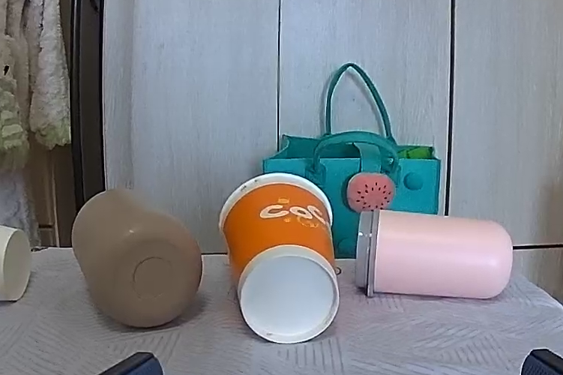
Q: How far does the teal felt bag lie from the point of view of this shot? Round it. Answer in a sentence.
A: The teal felt bag sits about 91 centimeters away.
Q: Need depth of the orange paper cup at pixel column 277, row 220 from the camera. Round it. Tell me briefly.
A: Close to 36 centimeters.
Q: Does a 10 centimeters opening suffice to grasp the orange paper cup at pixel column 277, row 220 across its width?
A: yes
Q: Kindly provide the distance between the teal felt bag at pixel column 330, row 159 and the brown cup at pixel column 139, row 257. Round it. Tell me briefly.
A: Straight line: 61 centimeters.
